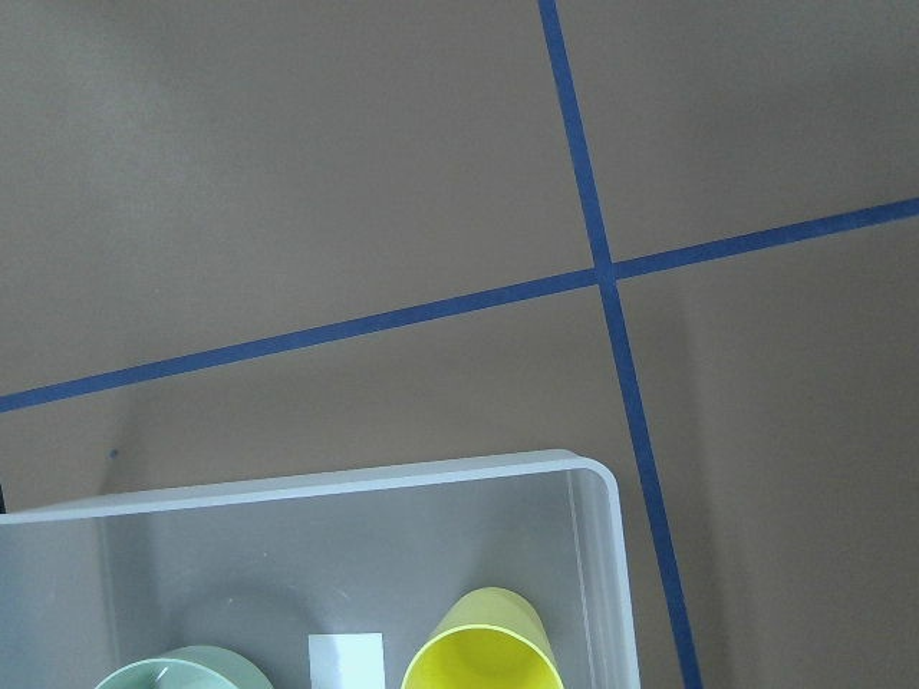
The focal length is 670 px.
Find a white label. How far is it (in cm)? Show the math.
Location: (346, 663)
Opposite edges: (309, 661), (384, 661)
Size in the image = 384 − 309 = 75 px
Physical size ≈ 4.5 cm
Depth = focal length × physical size ÷ size in the image = 670 × 4.5 ÷ 75 = 40.2 cm
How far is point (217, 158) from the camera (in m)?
0.41
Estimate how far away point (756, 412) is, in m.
0.37
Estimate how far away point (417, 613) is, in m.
0.39
